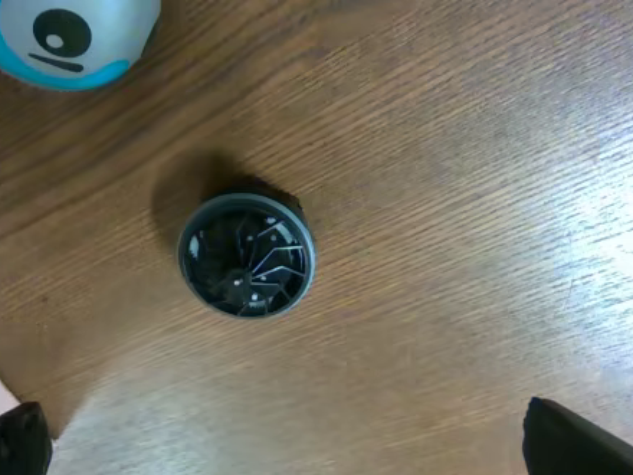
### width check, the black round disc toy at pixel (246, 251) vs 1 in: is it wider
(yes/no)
yes

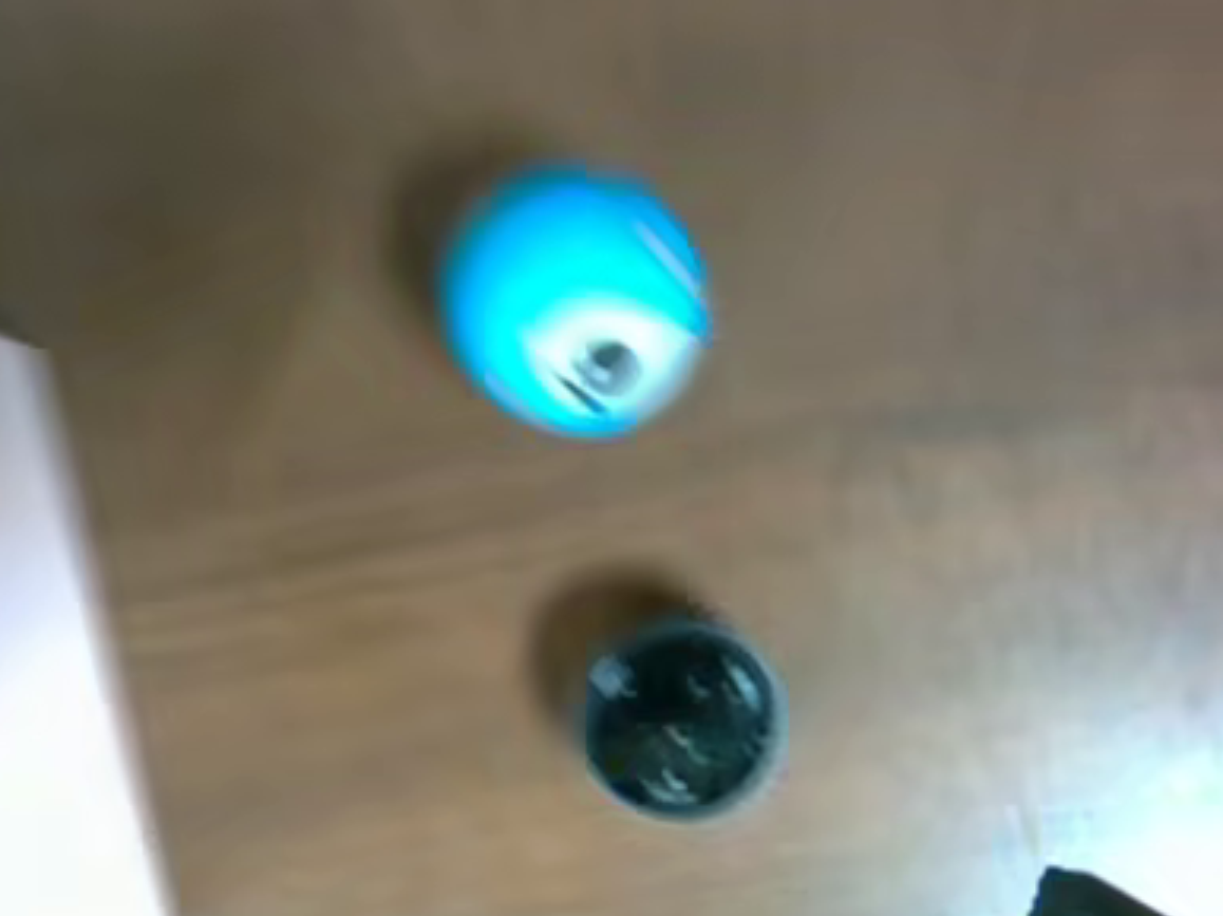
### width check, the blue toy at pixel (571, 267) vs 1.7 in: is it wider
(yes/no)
yes

